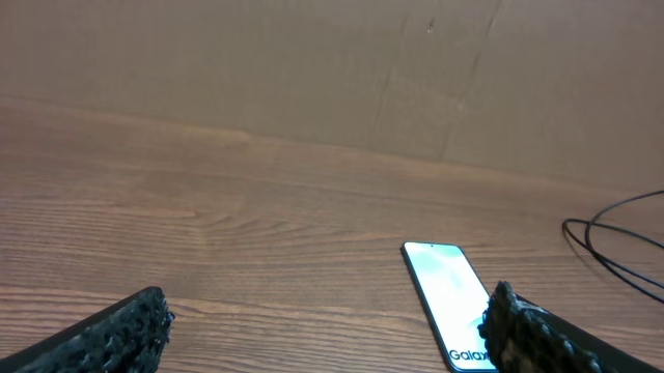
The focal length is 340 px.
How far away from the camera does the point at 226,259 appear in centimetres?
33.2

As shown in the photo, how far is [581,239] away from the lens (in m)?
0.496

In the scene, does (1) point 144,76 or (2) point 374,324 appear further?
(1) point 144,76

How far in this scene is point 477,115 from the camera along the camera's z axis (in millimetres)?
616

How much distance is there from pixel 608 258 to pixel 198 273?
20.99 inches

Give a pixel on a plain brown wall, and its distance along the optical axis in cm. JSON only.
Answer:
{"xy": [311, 72], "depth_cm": 55.1}

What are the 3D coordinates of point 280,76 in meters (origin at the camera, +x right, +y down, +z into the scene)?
(-0.085, -0.183, 0.551)

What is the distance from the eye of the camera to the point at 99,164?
42.9 cm

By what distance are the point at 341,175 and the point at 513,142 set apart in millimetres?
364

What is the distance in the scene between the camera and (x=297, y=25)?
514 mm

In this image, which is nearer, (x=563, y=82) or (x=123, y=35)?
(x=123, y=35)

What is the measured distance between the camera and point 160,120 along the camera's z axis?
0.569m

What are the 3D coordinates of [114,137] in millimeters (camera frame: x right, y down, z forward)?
(-324, -75, 497)

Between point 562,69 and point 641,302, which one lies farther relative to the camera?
point 562,69

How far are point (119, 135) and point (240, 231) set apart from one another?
288 millimetres

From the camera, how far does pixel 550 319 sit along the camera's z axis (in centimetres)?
7.5

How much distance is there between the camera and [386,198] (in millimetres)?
494

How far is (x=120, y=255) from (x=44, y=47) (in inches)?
15.96
